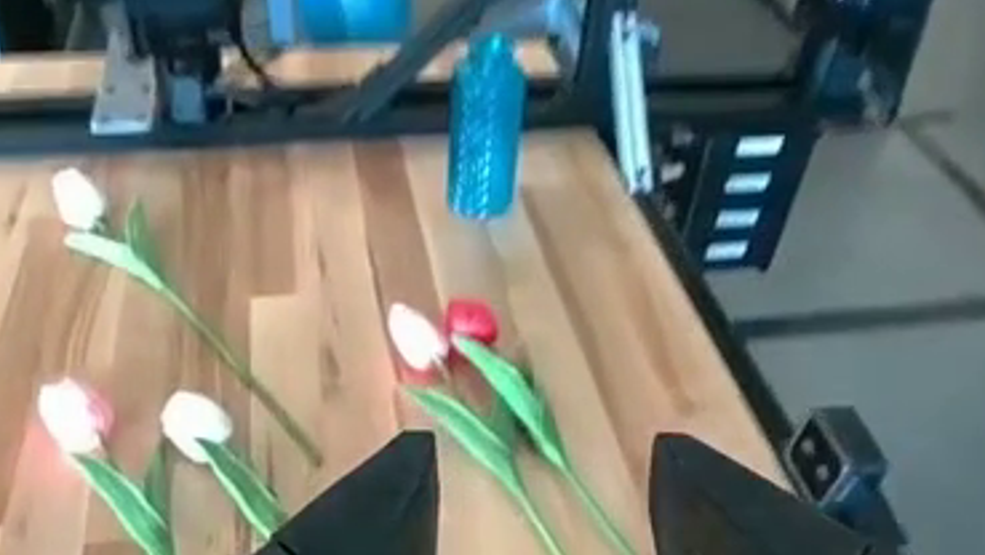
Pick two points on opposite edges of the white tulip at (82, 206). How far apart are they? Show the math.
Actual size ≈ 4.9 cm
Opposite edges: (54, 178), (99, 223)
Size in pixels = √((99 − 54)² + (223 − 178)²) = 64 px
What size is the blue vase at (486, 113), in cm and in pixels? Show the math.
Actual size ≈ 13.9 cm
Opposite edges: (481, 218), (491, 37)
Size in pixels = √((491 − 481)² + (218 − 37)²) = 181 px
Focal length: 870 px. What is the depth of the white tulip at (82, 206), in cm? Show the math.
Distance = focal length × actual size / size in pixels = 870 × 4.9 / 64 = 66.6 cm
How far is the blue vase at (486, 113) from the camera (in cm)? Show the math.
Distance = focal length × actual size / size in pixels = 870 × 13.9 / 181 = 66.8 cm
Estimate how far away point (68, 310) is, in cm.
58.9
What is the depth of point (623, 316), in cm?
61.8
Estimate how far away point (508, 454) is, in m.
0.505
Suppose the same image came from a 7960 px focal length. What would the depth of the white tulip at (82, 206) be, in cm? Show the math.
Distance = focal length × actual size / size in pixels = 7960 × 4.9 / 64 = 609.4 cm
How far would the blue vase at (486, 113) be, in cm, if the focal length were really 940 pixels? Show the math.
Distance = focal length × actual size / size in pixels = 940 × 13.9 / 181 = 72.2 cm
